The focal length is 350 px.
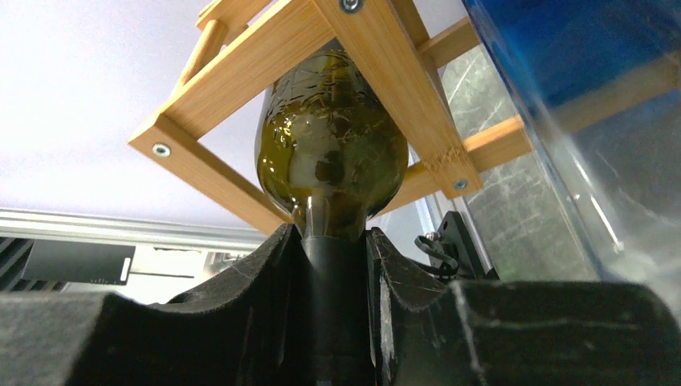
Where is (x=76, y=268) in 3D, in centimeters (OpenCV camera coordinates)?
(-62.1, 17.6, 79.3)

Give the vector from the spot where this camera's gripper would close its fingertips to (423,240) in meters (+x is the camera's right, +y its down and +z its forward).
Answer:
(0.085, 0.032, 0.211)

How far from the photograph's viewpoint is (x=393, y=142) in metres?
0.150

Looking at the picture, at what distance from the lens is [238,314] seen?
70 mm

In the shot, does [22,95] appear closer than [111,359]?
No

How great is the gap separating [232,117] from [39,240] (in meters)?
0.620

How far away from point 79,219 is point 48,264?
0.281m

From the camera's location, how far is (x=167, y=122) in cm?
15.1

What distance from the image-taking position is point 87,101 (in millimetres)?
472

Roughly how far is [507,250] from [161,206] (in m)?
0.572

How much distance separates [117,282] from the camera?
819mm

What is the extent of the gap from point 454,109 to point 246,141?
1.013ft

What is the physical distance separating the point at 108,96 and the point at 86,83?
0.027 metres

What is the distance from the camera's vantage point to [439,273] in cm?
31.6

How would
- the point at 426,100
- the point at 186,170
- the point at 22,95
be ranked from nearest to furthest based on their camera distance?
the point at 426,100
the point at 186,170
the point at 22,95

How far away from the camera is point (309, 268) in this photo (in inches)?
4.59

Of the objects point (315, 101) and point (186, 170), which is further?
point (186, 170)

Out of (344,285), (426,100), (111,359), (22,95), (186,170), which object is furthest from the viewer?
(22,95)

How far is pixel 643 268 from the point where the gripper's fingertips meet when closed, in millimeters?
147

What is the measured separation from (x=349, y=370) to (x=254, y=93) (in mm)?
109

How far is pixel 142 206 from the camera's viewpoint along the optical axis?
612 mm

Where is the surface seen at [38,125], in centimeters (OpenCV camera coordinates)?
(-43.9, -9.4, 49.0)

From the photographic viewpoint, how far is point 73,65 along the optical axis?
1.440ft

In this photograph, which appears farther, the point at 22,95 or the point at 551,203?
the point at 22,95

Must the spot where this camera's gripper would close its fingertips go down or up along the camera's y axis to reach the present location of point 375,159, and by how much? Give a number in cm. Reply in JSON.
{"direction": "up", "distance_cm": 3.2}

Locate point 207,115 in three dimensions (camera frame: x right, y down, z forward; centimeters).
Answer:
(-6.1, -3.3, 15.2)

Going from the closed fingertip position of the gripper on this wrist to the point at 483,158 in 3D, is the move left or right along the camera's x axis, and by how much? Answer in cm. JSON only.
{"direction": "right", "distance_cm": 7.4}
